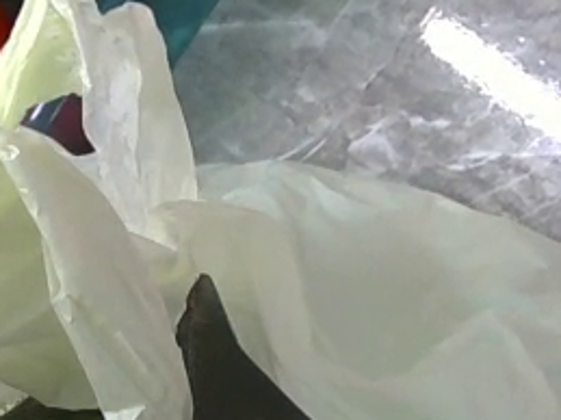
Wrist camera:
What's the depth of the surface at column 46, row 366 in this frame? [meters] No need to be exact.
0.12
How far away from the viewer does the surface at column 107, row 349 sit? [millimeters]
96
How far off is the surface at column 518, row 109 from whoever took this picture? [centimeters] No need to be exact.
34
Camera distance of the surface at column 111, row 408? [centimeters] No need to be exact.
9
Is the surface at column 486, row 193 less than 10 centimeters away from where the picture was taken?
no
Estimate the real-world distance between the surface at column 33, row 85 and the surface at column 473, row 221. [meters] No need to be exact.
0.22
